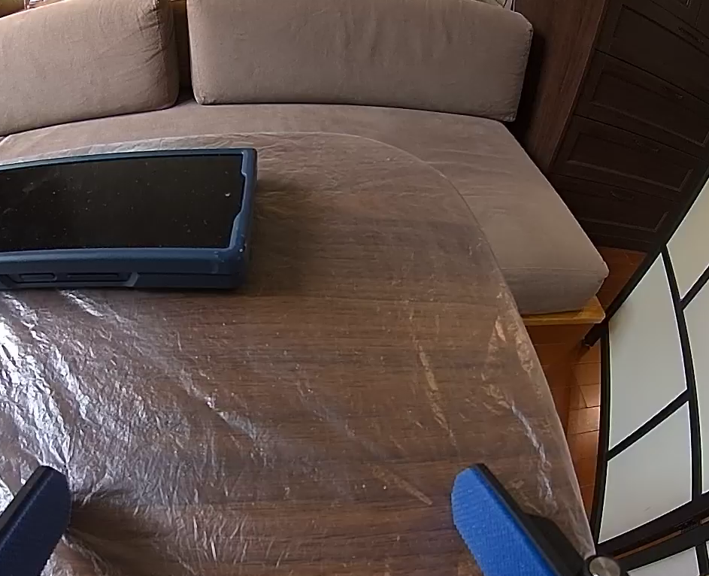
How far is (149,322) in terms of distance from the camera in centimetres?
12.7

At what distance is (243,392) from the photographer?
0.381ft

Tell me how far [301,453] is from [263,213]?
9.2 centimetres

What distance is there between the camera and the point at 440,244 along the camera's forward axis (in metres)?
0.168

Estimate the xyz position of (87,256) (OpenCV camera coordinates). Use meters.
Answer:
(-0.081, -0.012, 0.125)

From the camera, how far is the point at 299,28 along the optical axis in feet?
3.354

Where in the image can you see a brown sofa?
[214,59]

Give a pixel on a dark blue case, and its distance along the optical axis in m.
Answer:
[79,225], 0.131 m

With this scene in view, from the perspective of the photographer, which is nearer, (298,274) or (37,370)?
(37,370)

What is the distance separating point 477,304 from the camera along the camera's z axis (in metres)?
0.150

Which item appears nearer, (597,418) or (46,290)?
(46,290)

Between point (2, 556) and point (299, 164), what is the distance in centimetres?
17.4

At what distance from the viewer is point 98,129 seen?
1001mm

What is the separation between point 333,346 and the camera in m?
0.131

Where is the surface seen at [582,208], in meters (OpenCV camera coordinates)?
(0.773, -0.281, 1.411)

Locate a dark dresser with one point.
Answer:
(650, 67)

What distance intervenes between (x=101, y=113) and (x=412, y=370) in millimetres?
1230

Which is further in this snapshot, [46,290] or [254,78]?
[254,78]

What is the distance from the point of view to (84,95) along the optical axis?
986 millimetres

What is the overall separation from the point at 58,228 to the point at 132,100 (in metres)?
1.125
